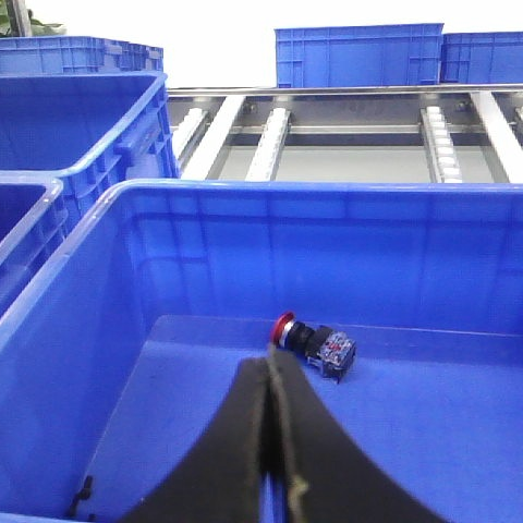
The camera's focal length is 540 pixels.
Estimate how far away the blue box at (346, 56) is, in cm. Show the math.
Real span ≈ 41.2 cm
Endpoints: (277, 59), (439, 53)
Apparent span = √((439 − 277)² + (59 − 53)²) = 162 px
Distance from the camera = focal length × real span ÷ apparent span = 540 × 41.2 ÷ 162 = 137.3 cm
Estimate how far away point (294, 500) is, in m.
0.066
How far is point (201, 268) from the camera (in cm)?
53.3
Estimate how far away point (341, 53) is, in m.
1.401
